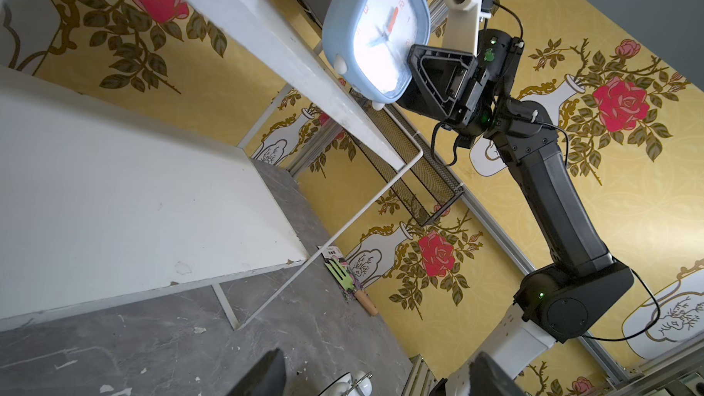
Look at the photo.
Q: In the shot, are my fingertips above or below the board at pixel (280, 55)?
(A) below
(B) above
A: A
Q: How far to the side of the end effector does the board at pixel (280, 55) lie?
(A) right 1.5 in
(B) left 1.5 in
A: B
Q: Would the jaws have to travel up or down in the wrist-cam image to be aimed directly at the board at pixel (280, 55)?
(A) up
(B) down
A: A
